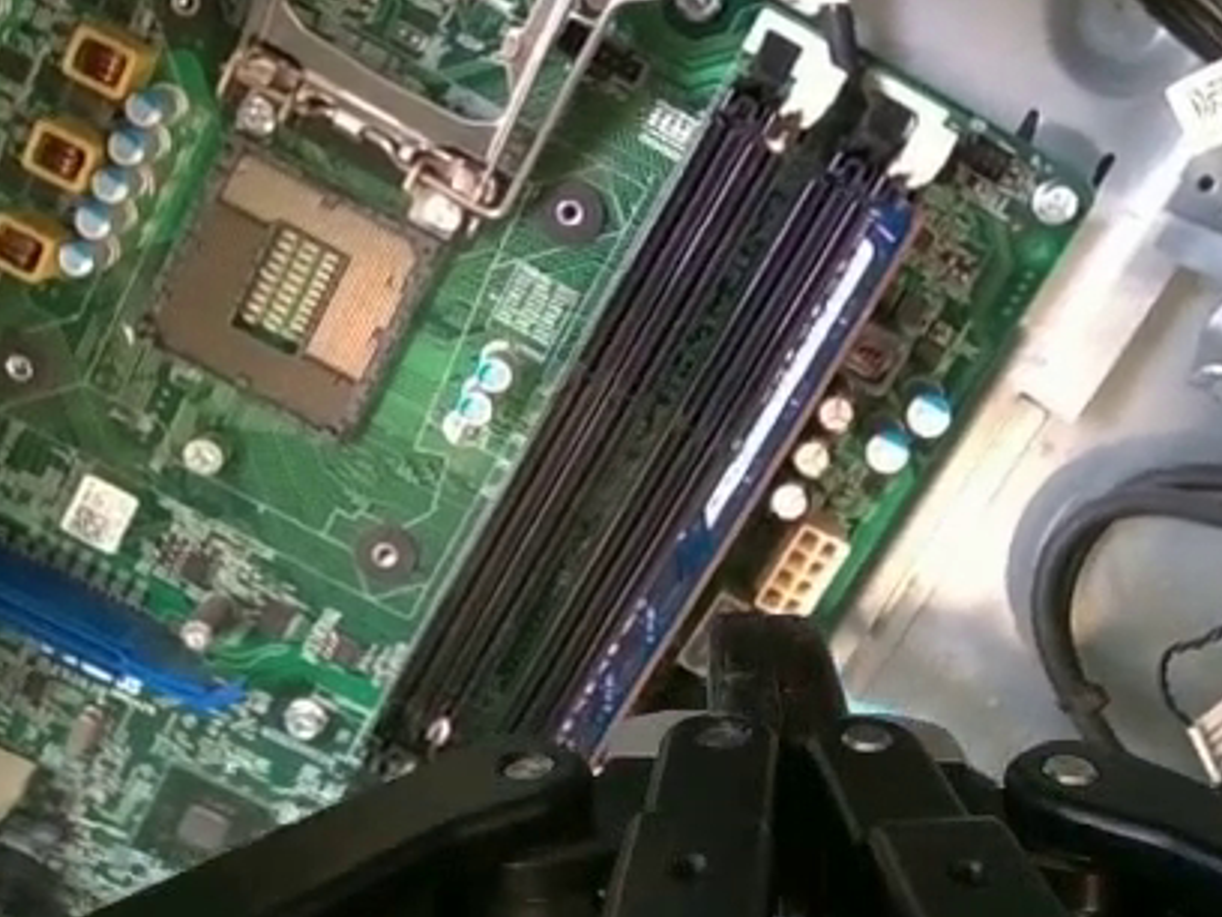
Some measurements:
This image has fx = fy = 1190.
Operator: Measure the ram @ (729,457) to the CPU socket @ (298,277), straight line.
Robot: 3.3 in.
